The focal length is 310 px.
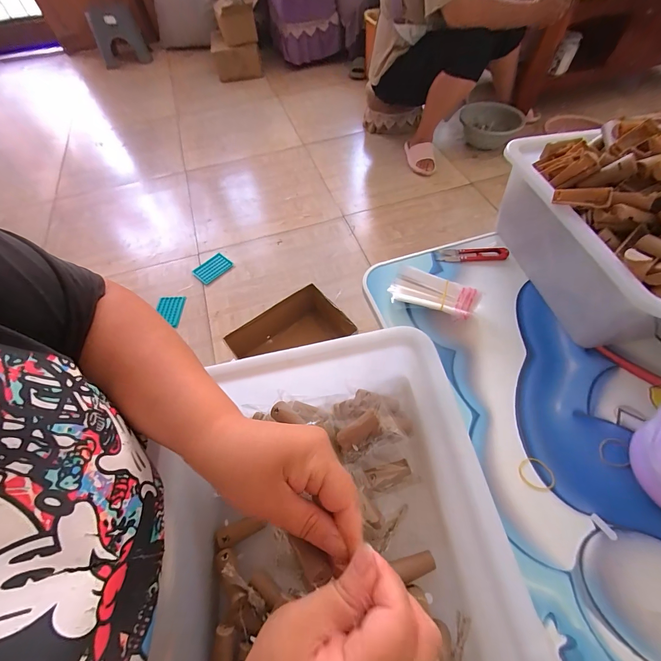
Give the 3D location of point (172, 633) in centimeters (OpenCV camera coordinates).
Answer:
(-13.0, 24.9, 25.8)

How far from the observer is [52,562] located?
0.170 meters

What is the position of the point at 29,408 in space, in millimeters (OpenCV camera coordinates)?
(-172, 45, 179)

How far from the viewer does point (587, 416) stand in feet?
1.115

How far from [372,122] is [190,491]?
199.3 cm

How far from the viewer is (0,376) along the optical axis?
6.79 inches

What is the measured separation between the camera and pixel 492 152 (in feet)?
5.579

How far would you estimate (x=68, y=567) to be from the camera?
0.174 metres

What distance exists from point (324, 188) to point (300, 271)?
495mm

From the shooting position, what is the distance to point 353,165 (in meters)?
1.618

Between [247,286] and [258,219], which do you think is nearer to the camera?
[247,286]

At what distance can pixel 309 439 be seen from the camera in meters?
0.210

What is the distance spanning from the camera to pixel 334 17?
207.3 cm

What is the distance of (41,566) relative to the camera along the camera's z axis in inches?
6.56

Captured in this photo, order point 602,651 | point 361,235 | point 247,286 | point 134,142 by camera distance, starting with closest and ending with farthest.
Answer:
point 602,651 < point 247,286 < point 361,235 < point 134,142

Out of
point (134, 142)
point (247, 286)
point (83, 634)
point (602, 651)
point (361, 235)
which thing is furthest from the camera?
point (134, 142)

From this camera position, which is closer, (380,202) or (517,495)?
(517,495)

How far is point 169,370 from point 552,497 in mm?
367

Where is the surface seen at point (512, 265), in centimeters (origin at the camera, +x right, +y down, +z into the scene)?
(26.4, -9.5, 45.6)

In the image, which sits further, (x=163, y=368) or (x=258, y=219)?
(x=258, y=219)

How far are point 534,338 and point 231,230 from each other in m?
1.285

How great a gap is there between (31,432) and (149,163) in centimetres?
193.8

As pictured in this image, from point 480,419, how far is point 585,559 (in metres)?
0.137
